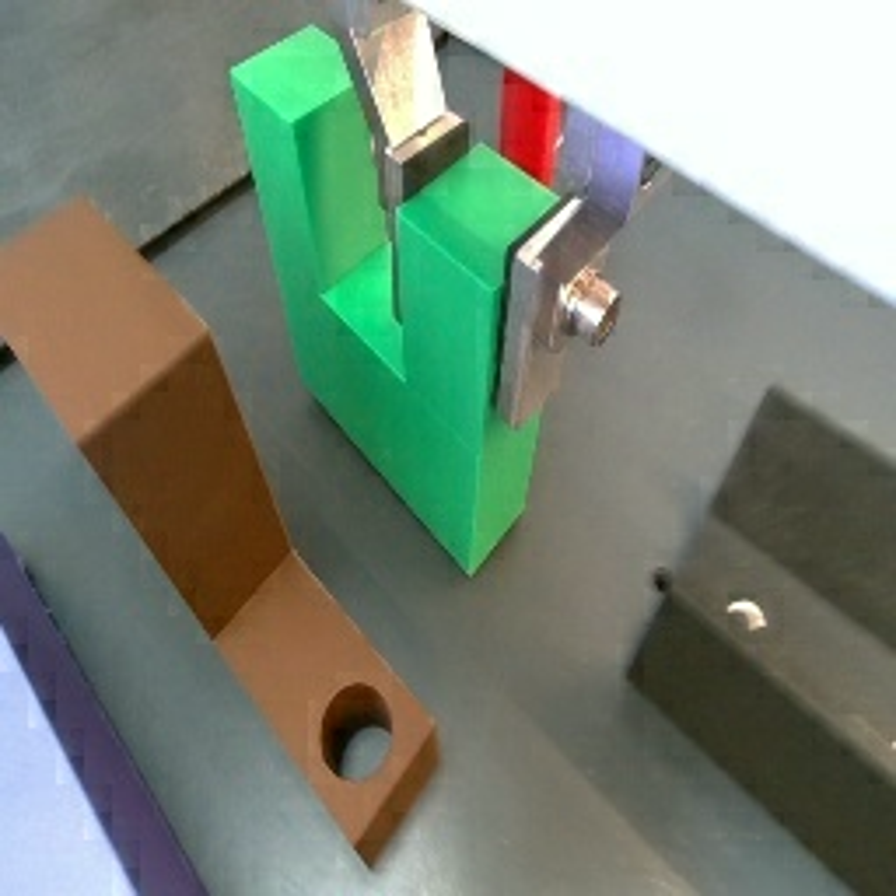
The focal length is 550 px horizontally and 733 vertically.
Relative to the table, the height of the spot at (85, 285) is 100 mm.
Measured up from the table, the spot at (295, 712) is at 30 mm.
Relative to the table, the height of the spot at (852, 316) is 0 mm.
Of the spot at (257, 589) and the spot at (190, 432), the spot at (190, 432) is higher.
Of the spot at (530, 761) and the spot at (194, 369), the spot at (194, 369) is higher.
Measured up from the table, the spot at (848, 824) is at 24 mm.
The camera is 176 mm above the table.
